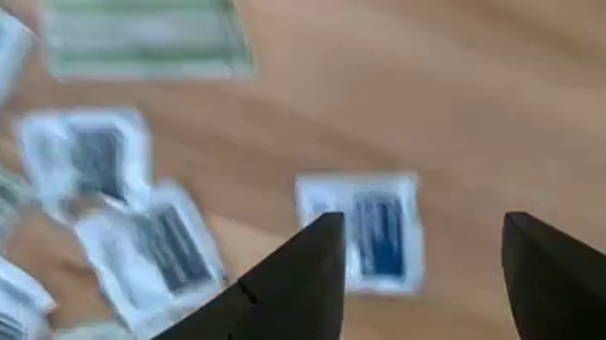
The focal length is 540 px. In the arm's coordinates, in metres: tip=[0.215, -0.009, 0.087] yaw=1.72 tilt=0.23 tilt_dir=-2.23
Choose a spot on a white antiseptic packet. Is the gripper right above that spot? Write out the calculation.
White antiseptic packet: at (148, 247)
Where the gripper would land: (450, 138)
Offset right in the picture ≈ -0.125 m
Offset up in the picture ≈ -0.049 m
Picture right, in the arm's axes = (cos(yaw), sin(yaw)) = (cos(1.72), sin(1.72)) = (-0.149, 0.989)
Picture up, in the arm's axes = (-sin(yaw), cos(yaw)) = (-0.989, -0.149)
Move = offset right × picture right + offset up × picture up = -0.125 × (-0.149, 0.989) + (-0.049) × (-0.989, -0.149) = (0.067, -0.116) m
Goal = tip + move = (0.215, -0.009) + (0.067, -0.116) = (0.282, -0.125) m
Distance to move = √(0.067² + (-0.116)²) = 0.134 m
Lined up (within 0.02 m)? 0.134 ≥ 0.02, so no
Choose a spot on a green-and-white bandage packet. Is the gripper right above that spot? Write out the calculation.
Green-and-white bandage packet: at (153, 30)
Where the gripper would land: (450, 138)
Offset right in the picture ≈ -0.117 m
Offset up in the picture ≈ 0.040 m
Picture right, in the arm's axes = (cos(yaw), sin(yaw)) = (cos(1.72), sin(1.72)) = (-0.149, 0.989)
Picture up, in the arm's axes = (-sin(yaw), cos(yaw)) = (-0.989, -0.149)
Move = offset right × picture right + offset up × picture up = -0.117 × (-0.149, 0.989) + 0.040 × (-0.989, -0.149) = (-0.022, -0.122) m
Goal = tip + move = (0.215, -0.009) + (-0.022, -0.122) = (0.193, -0.131) m
Distance to move = √((-0.022)² + (-0.122)²) = 0.124 m
Lined up (within 0.02 m)? 0.124 ≥ 0.02, so no
